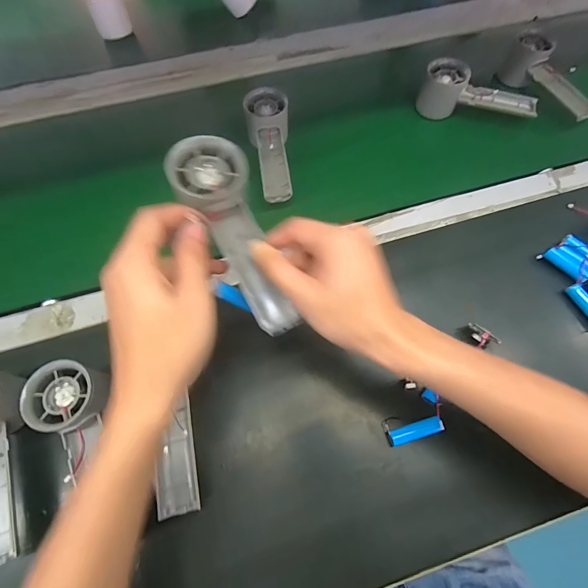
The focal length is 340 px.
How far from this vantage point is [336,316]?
22.9cm

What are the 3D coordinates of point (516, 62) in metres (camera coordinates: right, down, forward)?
(0.330, -0.344, 0.501)

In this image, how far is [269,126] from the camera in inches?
17.21

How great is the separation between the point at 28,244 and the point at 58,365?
1.913ft

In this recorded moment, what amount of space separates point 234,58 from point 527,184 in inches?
18.63

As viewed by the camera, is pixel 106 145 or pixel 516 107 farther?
pixel 106 145

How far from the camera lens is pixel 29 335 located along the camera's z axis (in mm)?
364

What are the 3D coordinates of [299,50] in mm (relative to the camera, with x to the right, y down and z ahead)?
(9, -387, 537)

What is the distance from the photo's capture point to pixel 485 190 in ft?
1.424

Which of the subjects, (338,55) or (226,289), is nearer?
(226,289)

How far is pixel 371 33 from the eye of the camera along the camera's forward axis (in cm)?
56.0

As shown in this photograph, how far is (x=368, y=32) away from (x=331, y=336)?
57.0cm

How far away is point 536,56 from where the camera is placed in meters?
0.479

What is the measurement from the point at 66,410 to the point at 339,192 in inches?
22.36

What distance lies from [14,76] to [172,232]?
0.822 metres

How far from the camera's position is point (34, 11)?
692 millimetres

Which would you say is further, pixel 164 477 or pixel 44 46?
pixel 44 46

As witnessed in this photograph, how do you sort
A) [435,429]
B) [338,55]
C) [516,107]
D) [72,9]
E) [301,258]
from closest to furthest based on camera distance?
[301,258], [435,429], [516,107], [338,55], [72,9]

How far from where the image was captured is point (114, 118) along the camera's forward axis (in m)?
0.797

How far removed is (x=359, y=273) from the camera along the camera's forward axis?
0.227 metres

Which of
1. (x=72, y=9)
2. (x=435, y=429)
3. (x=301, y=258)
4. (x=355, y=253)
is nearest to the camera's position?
(x=355, y=253)

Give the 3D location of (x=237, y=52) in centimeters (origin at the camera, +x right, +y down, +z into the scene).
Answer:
(-9.0, -38.4, 53.7)

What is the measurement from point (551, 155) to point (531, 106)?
88 mm
